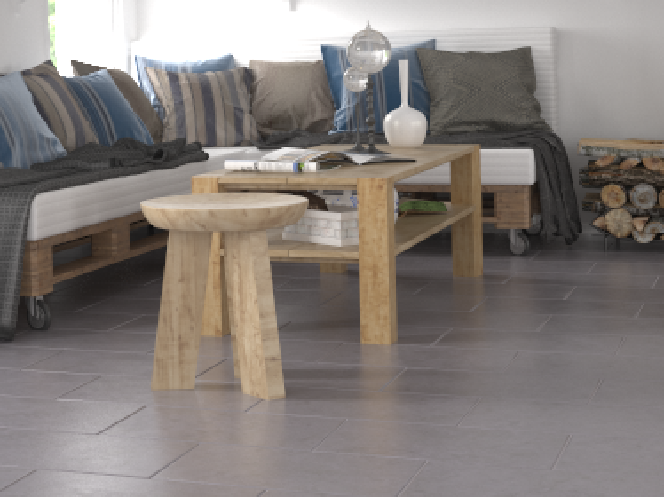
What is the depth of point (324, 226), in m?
4.80
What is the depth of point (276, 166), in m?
4.89
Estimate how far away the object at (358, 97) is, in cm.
570.1
